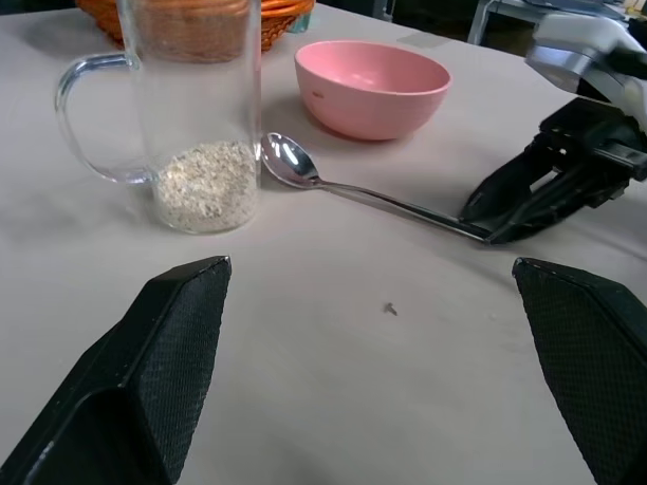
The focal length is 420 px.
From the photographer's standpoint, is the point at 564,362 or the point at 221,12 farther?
the point at 221,12

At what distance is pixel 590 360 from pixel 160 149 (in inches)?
7.99

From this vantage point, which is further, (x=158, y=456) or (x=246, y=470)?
(x=246, y=470)

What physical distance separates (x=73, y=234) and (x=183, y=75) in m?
0.10

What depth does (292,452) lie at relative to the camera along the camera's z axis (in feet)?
0.46

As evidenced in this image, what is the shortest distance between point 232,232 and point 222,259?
0.14 m

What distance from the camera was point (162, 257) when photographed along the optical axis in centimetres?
20.9

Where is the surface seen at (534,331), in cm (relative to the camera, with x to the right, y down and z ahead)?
(4.7, 2.0, 9.1)

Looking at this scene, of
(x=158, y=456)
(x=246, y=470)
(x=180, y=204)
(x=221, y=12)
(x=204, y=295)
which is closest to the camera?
(x=158, y=456)

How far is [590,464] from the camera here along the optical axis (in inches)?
2.74

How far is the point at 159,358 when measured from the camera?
6.4 cm

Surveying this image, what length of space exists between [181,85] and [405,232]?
0.14 metres

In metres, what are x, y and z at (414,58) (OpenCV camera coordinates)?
(0.083, -0.166, 0.370)

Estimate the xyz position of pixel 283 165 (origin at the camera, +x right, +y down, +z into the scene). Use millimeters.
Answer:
(-26, -51, 277)

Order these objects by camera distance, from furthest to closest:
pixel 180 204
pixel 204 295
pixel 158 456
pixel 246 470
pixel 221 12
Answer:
1. pixel 180 204
2. pixel 221 12
3. pixel 246 470
4. pixel 204 295
5. pixel 158 456

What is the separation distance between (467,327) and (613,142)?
133 millimetres

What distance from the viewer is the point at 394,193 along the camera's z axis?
0.27m

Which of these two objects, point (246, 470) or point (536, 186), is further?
point (536, 186)

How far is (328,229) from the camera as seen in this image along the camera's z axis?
0.780 ft

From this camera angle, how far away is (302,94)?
0.33m

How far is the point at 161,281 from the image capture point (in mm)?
77

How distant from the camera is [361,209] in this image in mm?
255

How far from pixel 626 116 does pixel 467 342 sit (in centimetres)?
15.2
